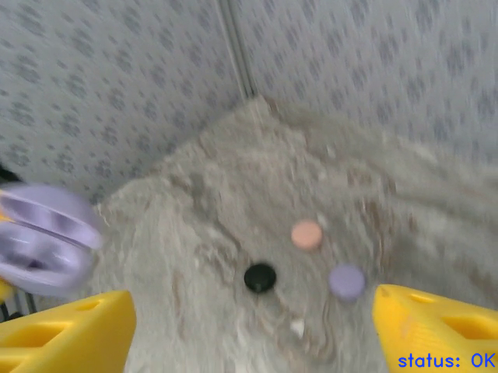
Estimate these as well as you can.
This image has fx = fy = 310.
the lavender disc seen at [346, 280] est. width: 0.049m.
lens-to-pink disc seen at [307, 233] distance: 0.483m.
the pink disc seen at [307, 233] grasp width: 0.049m.
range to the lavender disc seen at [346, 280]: 0.412m.
